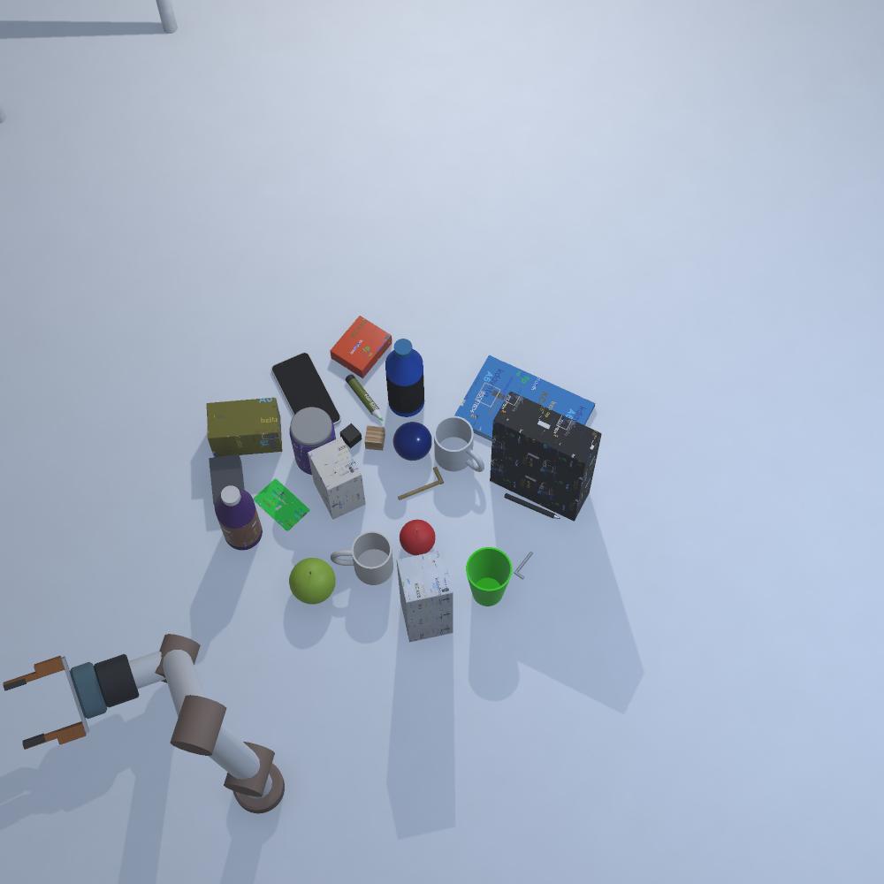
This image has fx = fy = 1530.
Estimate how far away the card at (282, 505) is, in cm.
269.4
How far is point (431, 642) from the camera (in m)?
2.49
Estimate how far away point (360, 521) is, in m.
2.58
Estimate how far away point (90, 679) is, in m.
2.35
